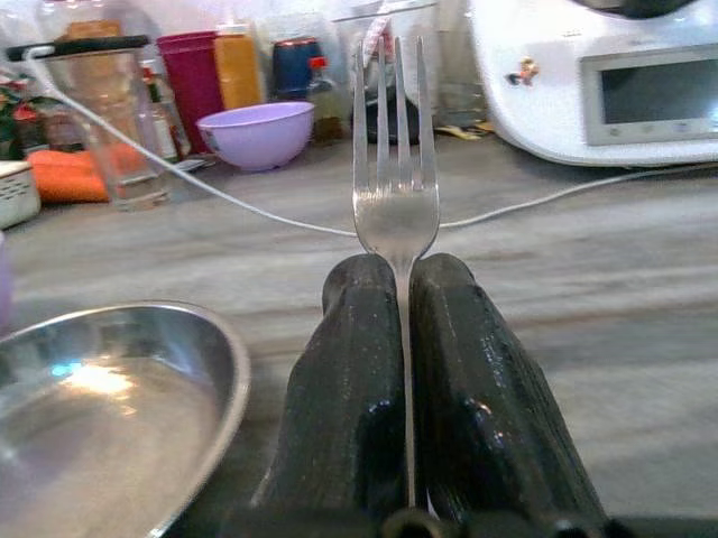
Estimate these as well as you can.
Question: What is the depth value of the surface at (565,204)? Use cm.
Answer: Roughly 34.9cm.

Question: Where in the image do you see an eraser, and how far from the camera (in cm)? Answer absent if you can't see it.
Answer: absent

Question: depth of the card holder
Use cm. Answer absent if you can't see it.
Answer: absent

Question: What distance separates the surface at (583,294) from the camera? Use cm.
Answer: 23.9cm, roughly.

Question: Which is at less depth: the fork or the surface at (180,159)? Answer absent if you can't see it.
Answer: The fork, I think.

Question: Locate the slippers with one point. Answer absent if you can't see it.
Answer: absent

